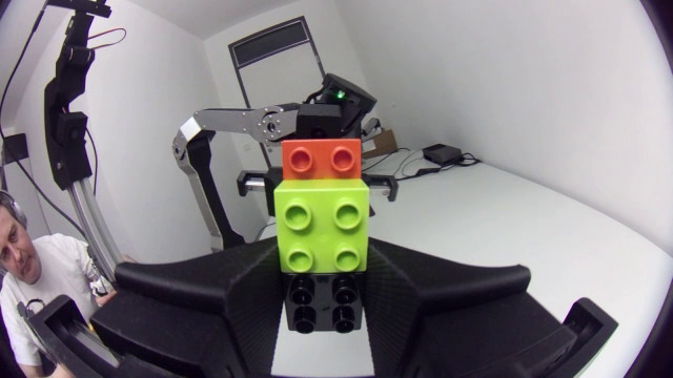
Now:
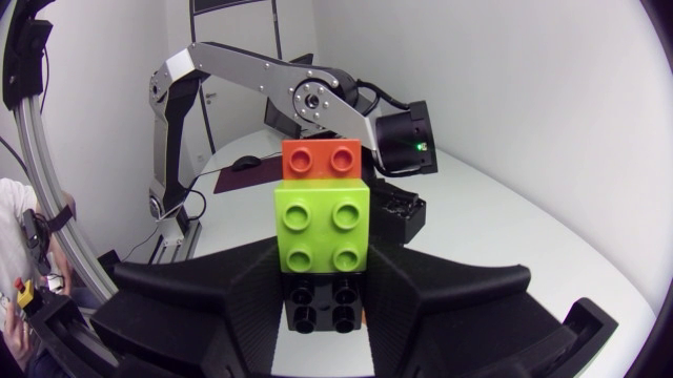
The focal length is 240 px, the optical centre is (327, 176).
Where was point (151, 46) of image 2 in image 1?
[203, 103]
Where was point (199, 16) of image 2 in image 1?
[244, 68]
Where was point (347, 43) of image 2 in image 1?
[392, 73]
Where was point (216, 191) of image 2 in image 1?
hidden
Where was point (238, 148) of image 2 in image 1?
hidden
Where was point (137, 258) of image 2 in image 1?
hidden
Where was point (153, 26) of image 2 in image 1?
[200, 84]
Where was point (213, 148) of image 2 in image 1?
hidden
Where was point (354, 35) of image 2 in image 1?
[397, 64]
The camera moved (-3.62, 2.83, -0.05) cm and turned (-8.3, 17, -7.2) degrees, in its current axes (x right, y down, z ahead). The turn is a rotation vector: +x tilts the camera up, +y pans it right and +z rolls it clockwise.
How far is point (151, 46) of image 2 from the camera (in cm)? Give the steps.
In image 1: (203, 103)
Lens distortion: too large to triangulate
Estimated depth ≈ 162.6 cm
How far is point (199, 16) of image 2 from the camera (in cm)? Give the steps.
In image 1: (244, 68)
Lens distortion: too large to triangulate
Estimated depth ≈ 200.4 cm
